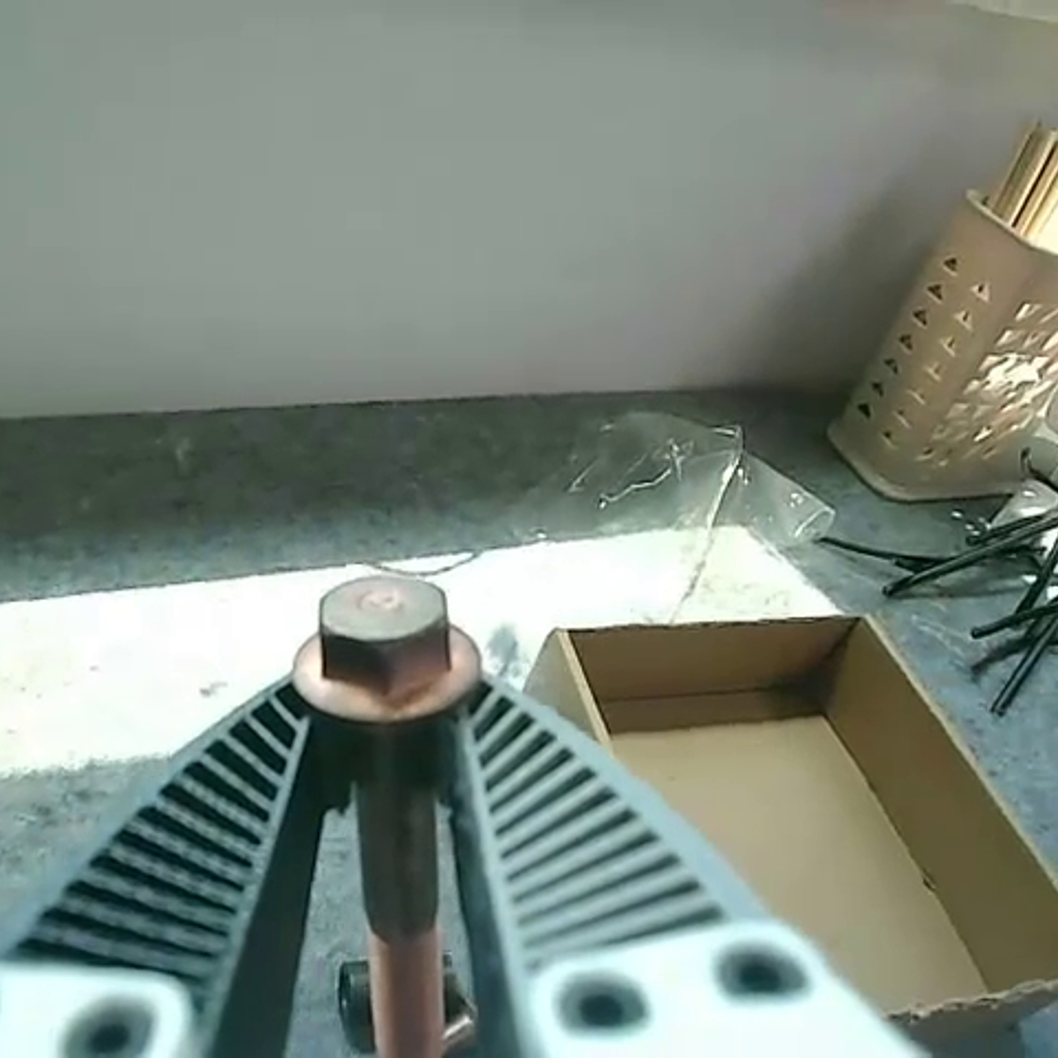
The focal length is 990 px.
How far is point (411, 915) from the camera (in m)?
0.119
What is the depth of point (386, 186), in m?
0.468
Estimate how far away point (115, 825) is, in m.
0.097
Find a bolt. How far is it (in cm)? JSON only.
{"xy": [384, 629], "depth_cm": 11.0}
